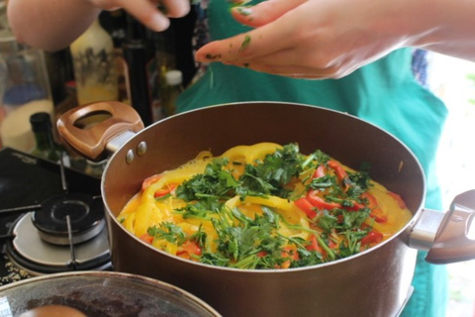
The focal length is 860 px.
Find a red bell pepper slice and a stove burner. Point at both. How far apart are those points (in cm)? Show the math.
Red bell pepper slice: at (321, 201), depth ~ 71.1 cm
Stove burner: at (54, 254), depth ~ 74.7 cm
Difference in the image plane ~ 23.3 cm
Depth difference = 74.7 - 71.1 = 3.6 cm
Distance = sqrt(difference in the image plane**2 + depth difference**2) = sqrt(23.3**2 + 3.6**2) = 23.6 cm
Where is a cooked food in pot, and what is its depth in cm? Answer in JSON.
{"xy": [264, 208], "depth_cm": 70.5}
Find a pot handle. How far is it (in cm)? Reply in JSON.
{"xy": [97, 126], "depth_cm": 71.1}
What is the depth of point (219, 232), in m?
0.66
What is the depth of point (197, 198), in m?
0.73
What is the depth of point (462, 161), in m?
1.22
